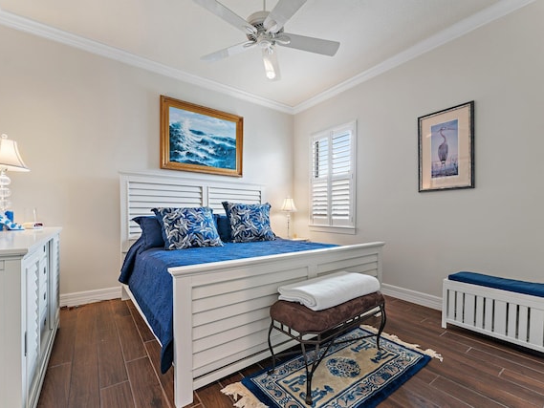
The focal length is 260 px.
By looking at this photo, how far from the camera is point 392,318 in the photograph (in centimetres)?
248

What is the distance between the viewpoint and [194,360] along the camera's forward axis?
1.46m

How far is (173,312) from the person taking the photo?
138 centimetres

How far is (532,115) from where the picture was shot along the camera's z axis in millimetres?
2097

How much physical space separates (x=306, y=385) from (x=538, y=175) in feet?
7.99

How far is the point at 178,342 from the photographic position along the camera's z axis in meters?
1.39

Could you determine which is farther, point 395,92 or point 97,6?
point 395,92

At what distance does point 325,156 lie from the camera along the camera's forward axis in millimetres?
4029

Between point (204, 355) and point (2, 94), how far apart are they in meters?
3.06

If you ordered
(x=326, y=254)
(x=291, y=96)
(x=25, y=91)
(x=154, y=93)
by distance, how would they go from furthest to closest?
(x=291, y=96)
(x=154, y=93)
(x=25, y=91)
(x=326, y=254)

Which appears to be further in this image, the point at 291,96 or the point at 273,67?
the point at 291,96

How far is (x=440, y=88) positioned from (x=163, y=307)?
3.25 m

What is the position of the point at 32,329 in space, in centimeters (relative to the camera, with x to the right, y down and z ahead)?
(-123, 65, 135)

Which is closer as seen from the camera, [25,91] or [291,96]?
[25,91]

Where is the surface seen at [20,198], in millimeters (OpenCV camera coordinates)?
(-2454, -57, 2549)

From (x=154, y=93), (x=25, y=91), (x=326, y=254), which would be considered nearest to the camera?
(x=326, y=254)

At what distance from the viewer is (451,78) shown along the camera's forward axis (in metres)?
2.59

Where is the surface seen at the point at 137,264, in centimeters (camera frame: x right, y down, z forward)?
(-124, 55, 239)

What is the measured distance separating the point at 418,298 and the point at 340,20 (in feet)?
9.84

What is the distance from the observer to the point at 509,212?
221cm

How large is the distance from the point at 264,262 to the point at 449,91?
2593 millimetres

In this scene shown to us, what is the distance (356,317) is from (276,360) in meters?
0.63

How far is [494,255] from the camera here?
230 cm
